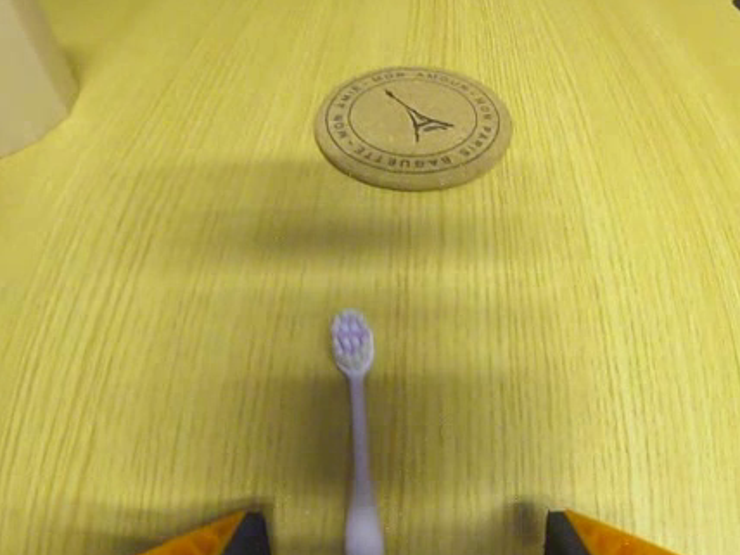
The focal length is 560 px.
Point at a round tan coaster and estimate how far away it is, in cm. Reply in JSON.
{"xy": [410, 128], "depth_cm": 24.6}
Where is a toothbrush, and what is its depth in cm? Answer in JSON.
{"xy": [350, 331], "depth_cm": 18.9}
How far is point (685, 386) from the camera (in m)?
0.178
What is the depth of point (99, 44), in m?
0.302
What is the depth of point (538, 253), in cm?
21.0
